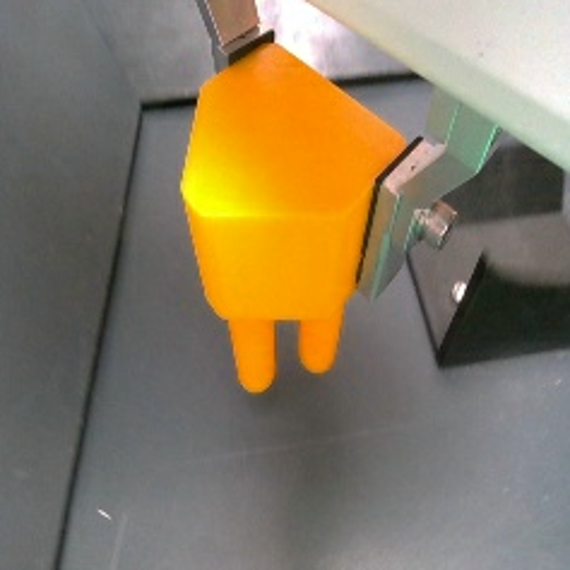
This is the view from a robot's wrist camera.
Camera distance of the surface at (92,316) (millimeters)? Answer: I'd estimate 237 mm.
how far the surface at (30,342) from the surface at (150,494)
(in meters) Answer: Around 0.090 m, point to point.
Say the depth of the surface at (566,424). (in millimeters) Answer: The depth is 209 mm.
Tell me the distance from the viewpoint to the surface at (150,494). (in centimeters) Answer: It's 19.9 cm away.
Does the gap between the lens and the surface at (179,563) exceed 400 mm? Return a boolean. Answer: False
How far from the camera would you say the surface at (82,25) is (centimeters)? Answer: Roughly 31.9 cm from the viewpoint.
